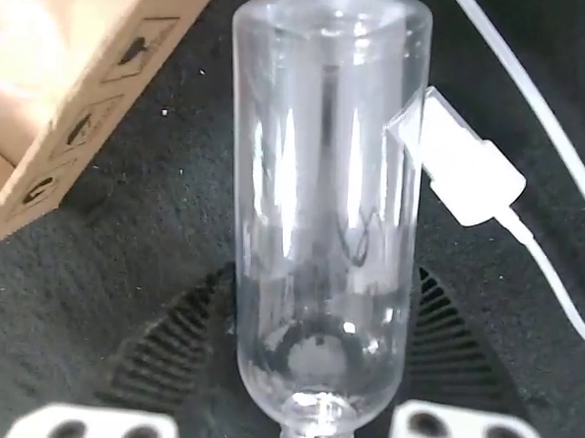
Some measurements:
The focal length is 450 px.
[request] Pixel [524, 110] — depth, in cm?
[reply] 13.9 cm
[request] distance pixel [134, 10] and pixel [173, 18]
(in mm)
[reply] 29 mm
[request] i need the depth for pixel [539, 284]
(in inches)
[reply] 6.4 in
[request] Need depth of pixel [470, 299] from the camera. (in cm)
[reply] 17.1 cm
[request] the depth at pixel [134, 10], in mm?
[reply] 106 mm
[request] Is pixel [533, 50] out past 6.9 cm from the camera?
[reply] yes
